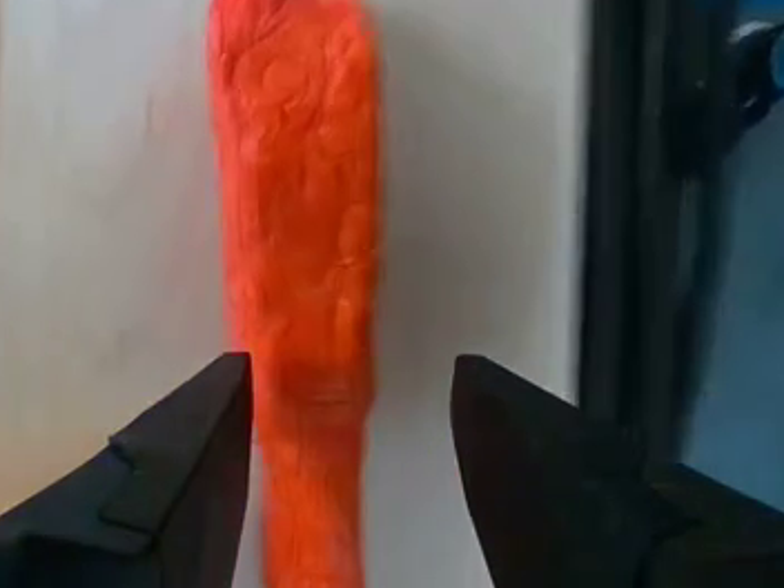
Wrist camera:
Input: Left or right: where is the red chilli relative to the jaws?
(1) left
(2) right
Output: (1)
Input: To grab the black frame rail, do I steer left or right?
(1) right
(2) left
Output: (1)
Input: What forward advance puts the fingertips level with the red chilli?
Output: 1.1 cm
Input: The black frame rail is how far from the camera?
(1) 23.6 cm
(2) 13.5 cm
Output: (2)
